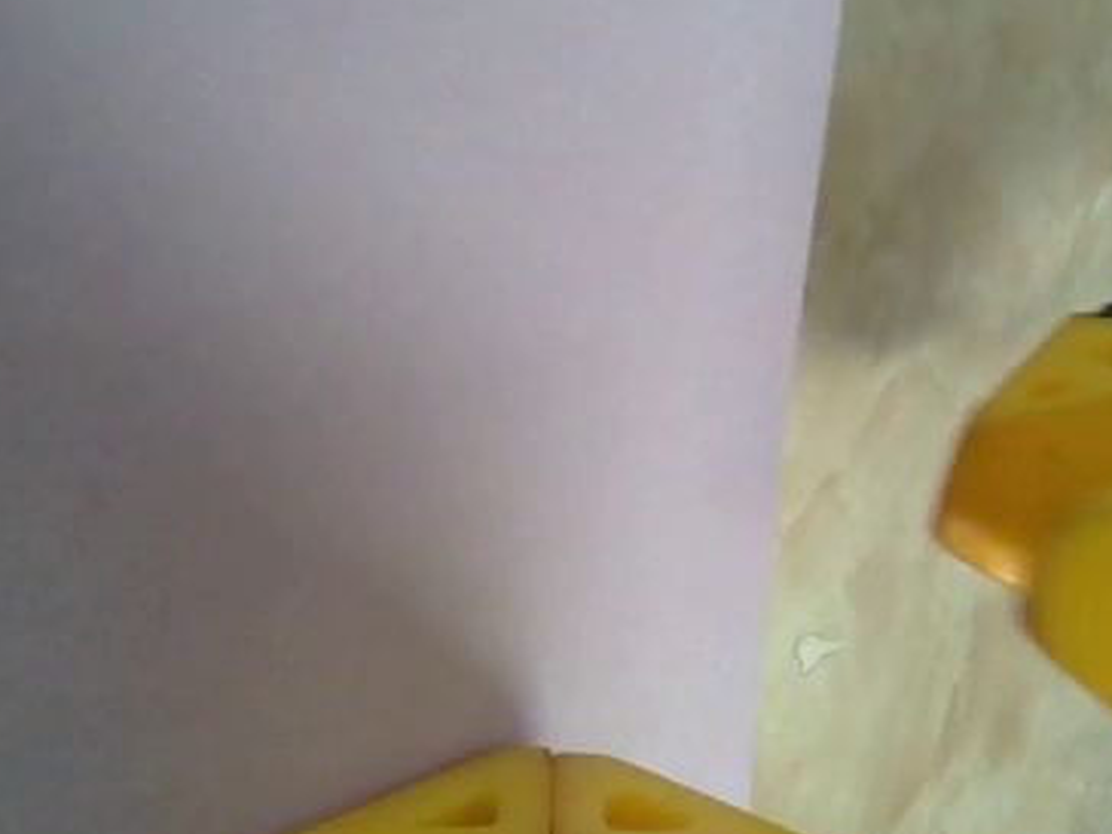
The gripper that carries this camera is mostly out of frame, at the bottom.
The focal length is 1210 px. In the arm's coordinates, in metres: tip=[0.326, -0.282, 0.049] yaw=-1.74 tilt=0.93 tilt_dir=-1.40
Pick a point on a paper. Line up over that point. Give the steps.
Paper: at (334, 16)
Where the gripper would land: (302, 707)
Error right in the picture ≈ 0.005 m
Error up in the picture ≈ 0.062 m
Picture right, in the arm's axes = (cos(yaw), sin(yaw)) = (cos(-1.74), sin(-1.74)) = (-0.168, -0.986)
Picture up, in the arm's axes = (-sin(yaw), cos(yaw)) = (0.986, -0.168)
Move = error right × picture right + error up × picture up = 0.005 × (-0.168, -0.986) + 0.062 × (0.986, -0.168) = (0.060, -0.015) m
New position = tip + move = (0.326, -0.282) + (0.060, -0.015) = (0.386, -0.297) m
Length of the move = √(0.060² + (-0.015)²) = 0.062 m
Lined up before the move (within 0.02 m)? 0.062 ≥ 0.02, so no
